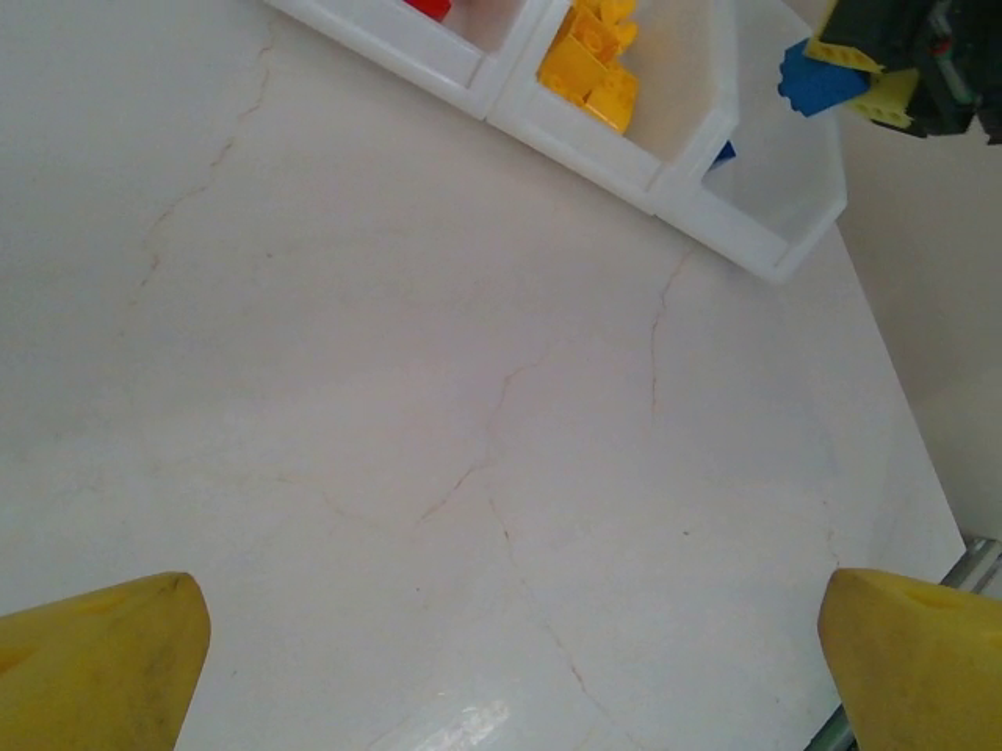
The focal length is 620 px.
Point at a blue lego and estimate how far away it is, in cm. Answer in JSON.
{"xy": [816, 86], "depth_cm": 36.3}
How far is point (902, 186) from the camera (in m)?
0.565
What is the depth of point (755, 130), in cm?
47.0
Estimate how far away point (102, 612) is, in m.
0.078
